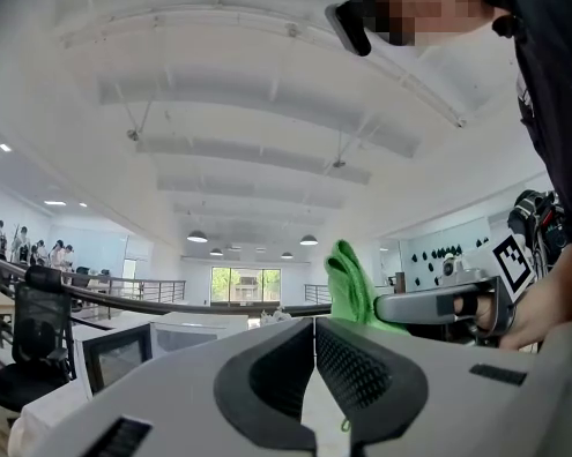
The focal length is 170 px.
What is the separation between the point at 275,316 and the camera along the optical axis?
2.497 feet

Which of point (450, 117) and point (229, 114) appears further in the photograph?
point (229, 114)

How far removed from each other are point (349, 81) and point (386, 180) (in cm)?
239.4

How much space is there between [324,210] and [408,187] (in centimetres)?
270.2

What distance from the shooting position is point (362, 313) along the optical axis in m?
0.130

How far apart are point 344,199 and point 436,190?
2.636m

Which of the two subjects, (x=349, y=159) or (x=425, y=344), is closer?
(x=425, y=344)

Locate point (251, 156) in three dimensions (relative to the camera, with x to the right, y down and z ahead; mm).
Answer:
(-738, -1492, 3517)

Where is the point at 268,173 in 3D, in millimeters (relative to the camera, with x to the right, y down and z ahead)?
(-415, -1269, 3996)

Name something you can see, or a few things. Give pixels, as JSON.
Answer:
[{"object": "cloth", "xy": [346, 279]}]

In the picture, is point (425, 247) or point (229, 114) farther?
point (425, 247)

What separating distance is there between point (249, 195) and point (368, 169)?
3.016 m

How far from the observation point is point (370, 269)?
4.191 meters

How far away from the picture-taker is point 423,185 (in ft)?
8.555

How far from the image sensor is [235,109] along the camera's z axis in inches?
90.64

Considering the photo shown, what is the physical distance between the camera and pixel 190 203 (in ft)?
16.097

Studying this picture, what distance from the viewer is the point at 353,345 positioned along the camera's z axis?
6.7 centimetres

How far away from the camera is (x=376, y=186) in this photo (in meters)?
3.811
